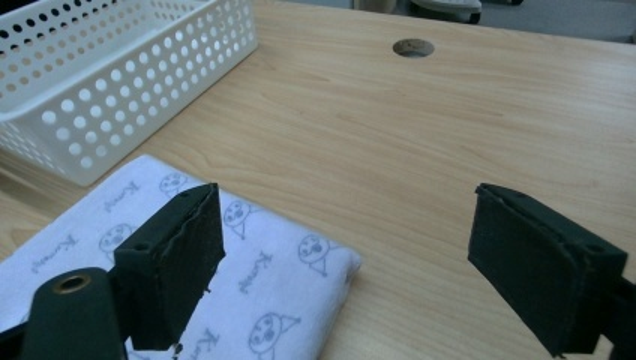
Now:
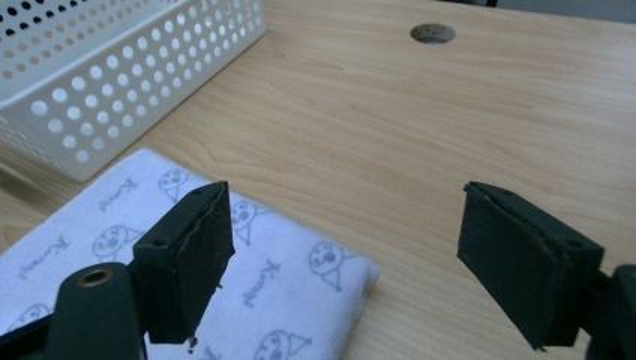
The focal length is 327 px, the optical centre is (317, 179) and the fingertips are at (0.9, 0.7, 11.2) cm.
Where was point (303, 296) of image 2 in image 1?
[293, 283]
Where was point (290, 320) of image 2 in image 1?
[281, 303]
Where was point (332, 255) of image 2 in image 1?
[318, 246]
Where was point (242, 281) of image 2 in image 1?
[238, 270]
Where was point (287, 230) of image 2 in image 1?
[278, 225]
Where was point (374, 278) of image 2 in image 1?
[356, 266]
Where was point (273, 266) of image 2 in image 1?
[266, 257]
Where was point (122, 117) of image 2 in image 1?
[123, 126]
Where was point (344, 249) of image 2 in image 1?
[329, 241]
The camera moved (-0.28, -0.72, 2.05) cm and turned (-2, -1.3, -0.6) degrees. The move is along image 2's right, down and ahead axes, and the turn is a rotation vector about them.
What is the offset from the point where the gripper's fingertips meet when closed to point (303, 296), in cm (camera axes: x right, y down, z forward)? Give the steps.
Same point in image 1: (293, 283)
Lens distortion: small
Without the rotation = (293, 283) rotated by (2, 1.3, 0.6) degrees = (300, 270)
Parallax in y = 270 - 296 = -26 px
Pixels from centre = 270 - 179 = 91 px
Depth = (focal length * move down - pixels from centre * move ahead) / parallax = (327 * (-0.72) - 91 * 2.05) / (-26) = (-235.44 - 186.55) / (-26) = -421.99 / (-26) = 16.2 cm
Right of the camera = (x - centre x) * depth / focal length = (303 - 317) * 16.2 / 327 = -0.7 cm
Down from the camera = (y - centre y) * depth / focal length = (296 - 179) * 16.2 / 327 = 5.8 cm
Offset = (right, down, depth) - fingertips = (-0.7, 5.8, 16.2) - (0.9, 0.7, 11.2) = (-1.6, 5.1, 5.0) cm
Between the fingers? no
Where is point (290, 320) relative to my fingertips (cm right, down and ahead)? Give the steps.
Same point in image 1: (281, 303)
Lens distortion: small
Without the rotation = (281, 303) rotated by (2, 1.3, 0.6) degrees = (288, 290)
Parallax in y = 290 - 320 = -30 px
Pixels from centre = 290 - 179 = 111 px
Depth = (focal length * move down - pixels from centre * move ahead) / parallax = (327 * (-0.72) - 111 * 2.05) / (-30) = (-235.44 - 227.55) / (-30) = -462.99 / (-30) = 15.4 cm
Right of the camera = (x - centre x) * depth / focal length = (290 - 317) * 15.4 / 327 = -1.3 cm
Down from the camera = (y - centre y) * depth / focal length = (320 - 179) * 15.4 / 327 = 6.6 cm
Offset = (right, down, depth) - fingertips = (-1.3, 6.6, 15.4) - (0.9, 0.7, 11.2) = (-2.2, 5.9, 4.2) cm
Between the fingers? no
